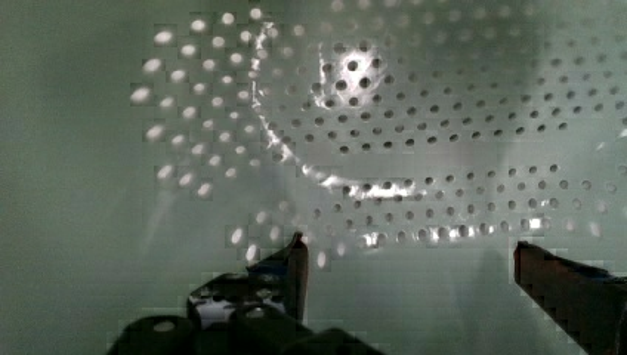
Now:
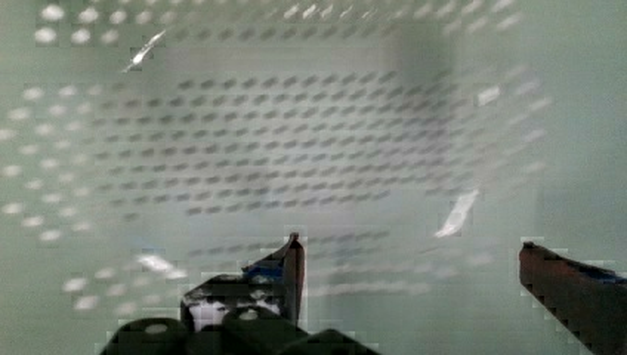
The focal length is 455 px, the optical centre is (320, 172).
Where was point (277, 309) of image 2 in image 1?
on the gripper
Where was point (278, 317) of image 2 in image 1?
on the gripper
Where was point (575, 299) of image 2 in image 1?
on the gripper
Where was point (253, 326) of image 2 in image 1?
on the gripper
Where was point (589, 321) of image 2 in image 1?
on the gripper
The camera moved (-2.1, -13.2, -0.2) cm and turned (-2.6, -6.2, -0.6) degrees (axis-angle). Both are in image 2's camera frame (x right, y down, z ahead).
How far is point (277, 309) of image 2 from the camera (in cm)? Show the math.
In image 1: it moves with the camera, so can't triangulate
Depth ~ 10.9 cm
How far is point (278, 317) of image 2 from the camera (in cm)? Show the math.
In image 1: it moves with the camera, so can't triangulate
Depth ~ 10.2 cm
